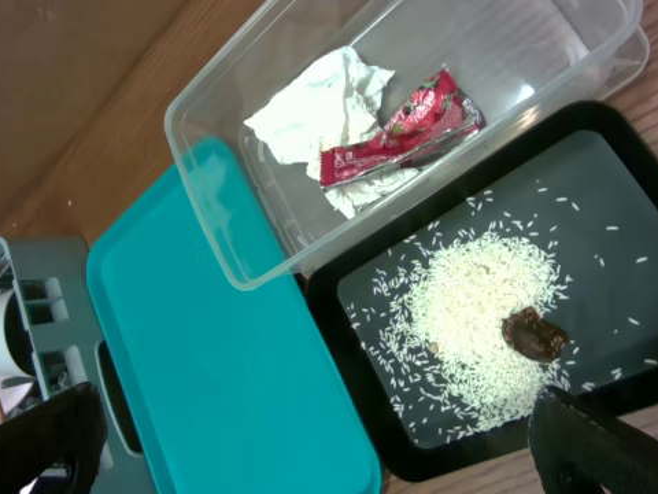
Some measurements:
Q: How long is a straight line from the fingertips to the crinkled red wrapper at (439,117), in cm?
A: roughly 30.5 centimeters
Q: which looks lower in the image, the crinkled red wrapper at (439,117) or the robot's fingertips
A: the robot's fingertips
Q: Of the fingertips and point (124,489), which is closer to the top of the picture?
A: the fingertips
